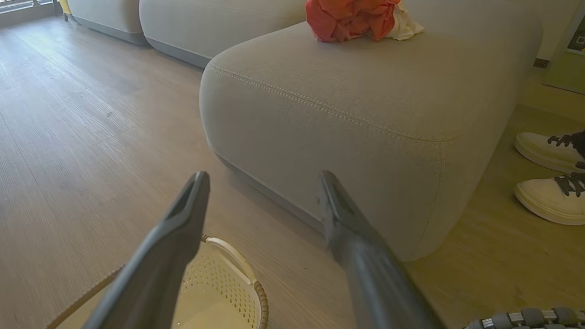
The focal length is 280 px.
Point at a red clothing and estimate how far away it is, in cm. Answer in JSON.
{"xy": [354, 0], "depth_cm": 48.6}
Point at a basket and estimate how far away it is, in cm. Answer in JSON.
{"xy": [218, 327], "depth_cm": 48.2}
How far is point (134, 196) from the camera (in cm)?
76.1
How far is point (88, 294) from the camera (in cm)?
39.0
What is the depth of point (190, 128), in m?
1.022
